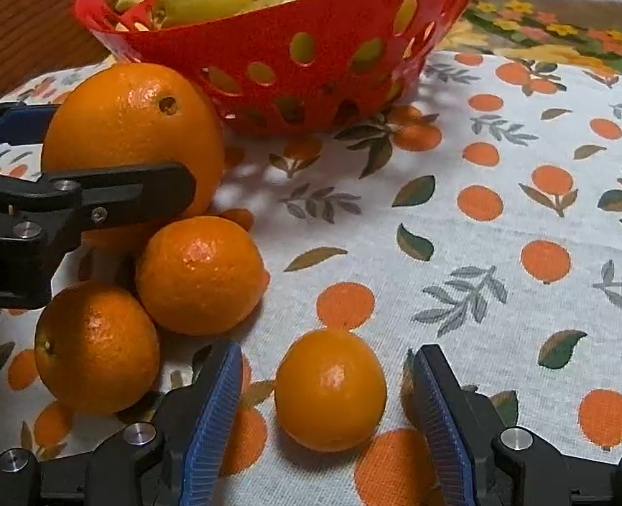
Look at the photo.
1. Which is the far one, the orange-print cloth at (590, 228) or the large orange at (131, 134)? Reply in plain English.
The orange-print cloth, it's more distant.
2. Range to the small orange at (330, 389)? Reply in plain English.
Roughly 112 mm.
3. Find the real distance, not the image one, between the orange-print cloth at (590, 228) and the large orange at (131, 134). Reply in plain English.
Looks like 182 mm.
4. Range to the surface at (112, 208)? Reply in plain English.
That's 120 mm.
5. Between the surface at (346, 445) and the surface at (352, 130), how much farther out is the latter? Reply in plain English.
The surface at (352, 130) sits 119 mm further back.
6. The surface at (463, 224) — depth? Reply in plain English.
That's 175 mm.
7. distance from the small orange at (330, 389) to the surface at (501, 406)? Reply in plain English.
Approximately 56 mm.
